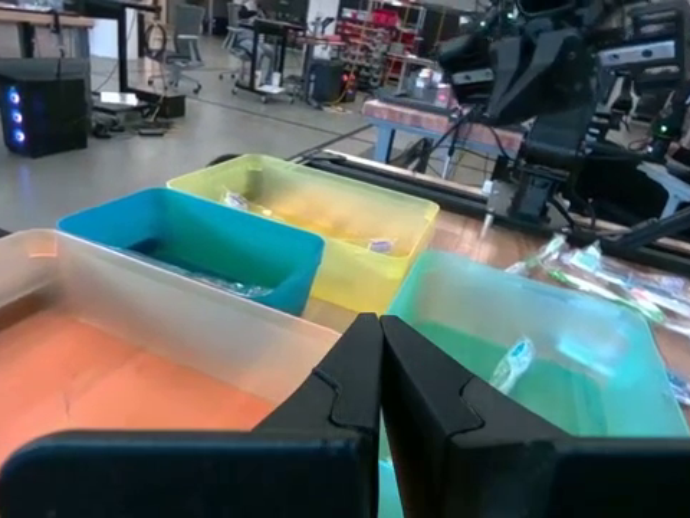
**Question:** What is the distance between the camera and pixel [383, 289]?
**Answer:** roughly 42.9 centimetres

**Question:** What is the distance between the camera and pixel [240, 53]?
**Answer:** roughly 530.8 centimetres

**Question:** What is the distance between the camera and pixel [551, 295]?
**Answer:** roughly 39.3 centimetres

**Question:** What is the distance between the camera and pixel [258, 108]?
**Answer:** roughly 546.0 centimetres

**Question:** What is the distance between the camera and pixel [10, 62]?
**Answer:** roughly 326.0 centimetres

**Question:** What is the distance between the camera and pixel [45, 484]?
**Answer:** roughly 3.4 centimetres

